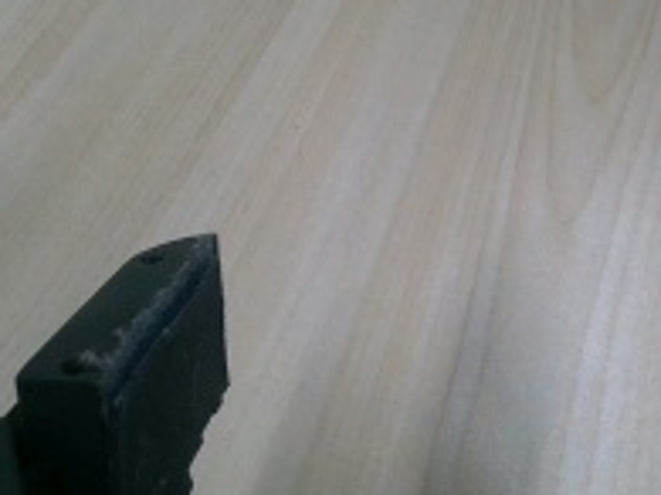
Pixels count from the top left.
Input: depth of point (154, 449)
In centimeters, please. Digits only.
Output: 7.7
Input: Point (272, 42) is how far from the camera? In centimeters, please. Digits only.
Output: 17.8
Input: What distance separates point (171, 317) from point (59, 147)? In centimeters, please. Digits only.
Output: 9.1
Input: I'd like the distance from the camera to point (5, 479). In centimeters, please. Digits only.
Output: 6.2
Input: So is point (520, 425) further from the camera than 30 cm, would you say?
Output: nope
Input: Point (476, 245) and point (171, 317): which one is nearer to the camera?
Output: point (171, 317)
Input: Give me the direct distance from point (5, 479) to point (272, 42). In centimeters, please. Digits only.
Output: 13.5
